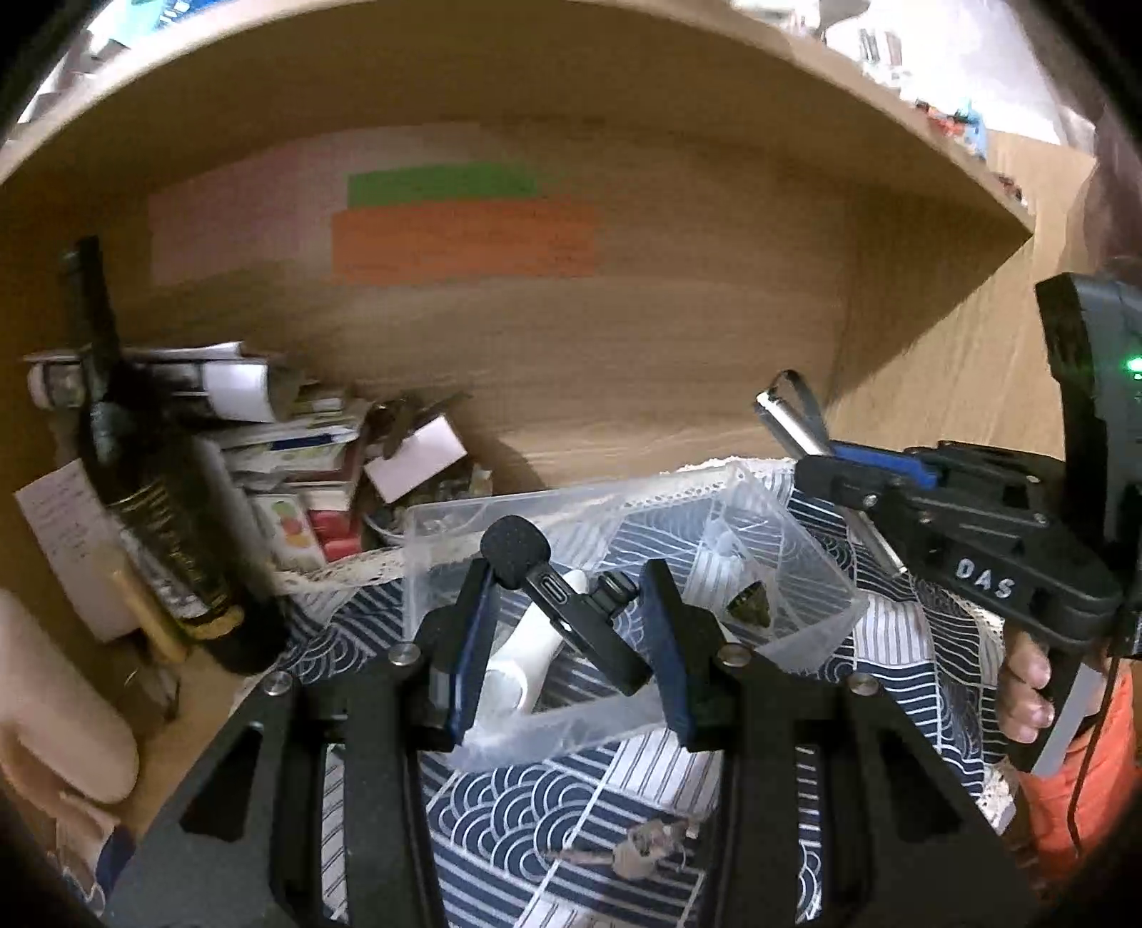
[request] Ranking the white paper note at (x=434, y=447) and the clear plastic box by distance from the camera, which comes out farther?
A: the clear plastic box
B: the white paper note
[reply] A
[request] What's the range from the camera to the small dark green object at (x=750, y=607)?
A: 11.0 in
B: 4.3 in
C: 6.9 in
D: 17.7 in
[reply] A
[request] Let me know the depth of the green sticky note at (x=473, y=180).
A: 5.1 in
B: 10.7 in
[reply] B
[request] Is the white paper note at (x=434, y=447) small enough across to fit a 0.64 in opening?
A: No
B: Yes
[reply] A
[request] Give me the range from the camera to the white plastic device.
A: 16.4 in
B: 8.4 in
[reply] B
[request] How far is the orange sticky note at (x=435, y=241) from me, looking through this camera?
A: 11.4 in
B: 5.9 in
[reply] A
